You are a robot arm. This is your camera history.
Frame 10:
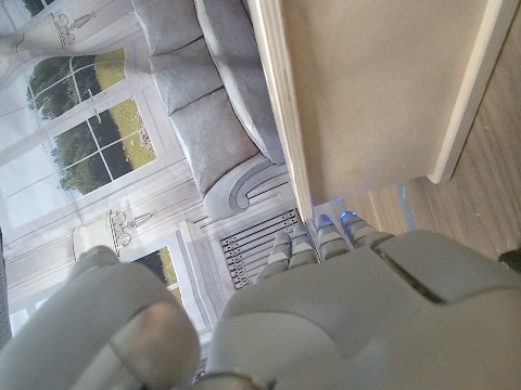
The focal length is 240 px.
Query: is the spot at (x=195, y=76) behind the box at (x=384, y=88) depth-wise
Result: Yes
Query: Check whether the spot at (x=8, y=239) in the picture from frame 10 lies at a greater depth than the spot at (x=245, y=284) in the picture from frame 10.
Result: Yes
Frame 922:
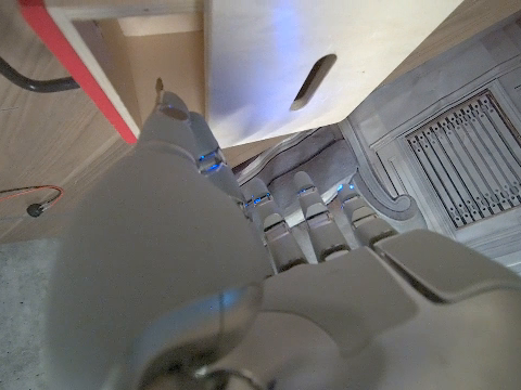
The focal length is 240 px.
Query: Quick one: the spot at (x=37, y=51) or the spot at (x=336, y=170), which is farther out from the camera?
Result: spot at (x=336, y=170)
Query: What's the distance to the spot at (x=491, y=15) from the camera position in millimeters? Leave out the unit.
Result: 376
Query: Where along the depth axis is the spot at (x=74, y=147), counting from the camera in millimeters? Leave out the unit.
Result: 334
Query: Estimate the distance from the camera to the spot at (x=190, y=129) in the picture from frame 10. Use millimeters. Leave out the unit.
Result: 567
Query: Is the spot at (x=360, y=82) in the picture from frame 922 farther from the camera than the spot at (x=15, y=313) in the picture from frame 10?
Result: No
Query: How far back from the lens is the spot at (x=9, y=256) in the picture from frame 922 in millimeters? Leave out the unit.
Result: 662
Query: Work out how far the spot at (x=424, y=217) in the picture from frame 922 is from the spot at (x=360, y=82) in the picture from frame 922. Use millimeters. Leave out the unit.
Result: 370
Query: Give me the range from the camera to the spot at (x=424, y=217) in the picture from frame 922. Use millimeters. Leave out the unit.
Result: 455
